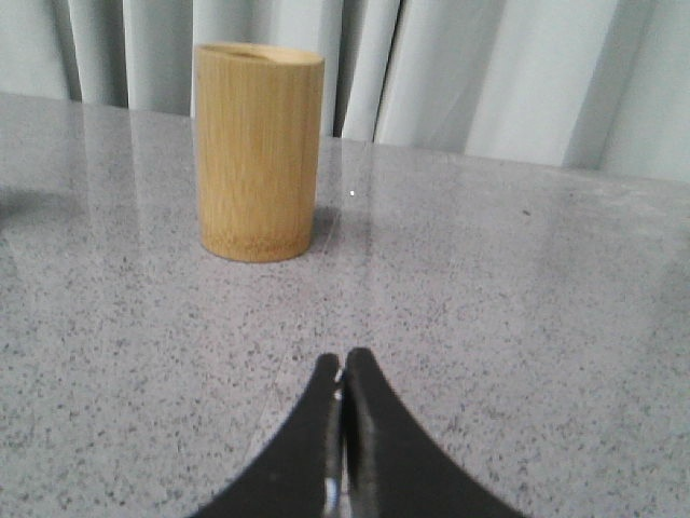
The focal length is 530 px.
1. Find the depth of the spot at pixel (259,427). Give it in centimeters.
22.1 centimetres
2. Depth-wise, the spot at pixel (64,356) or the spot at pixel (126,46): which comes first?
the spot at pixel (64,356)
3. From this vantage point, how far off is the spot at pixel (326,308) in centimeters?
30.8 centimetres
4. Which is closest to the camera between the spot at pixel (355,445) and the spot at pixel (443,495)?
the spot at pixel (443,495)
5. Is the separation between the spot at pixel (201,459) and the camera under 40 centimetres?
yes
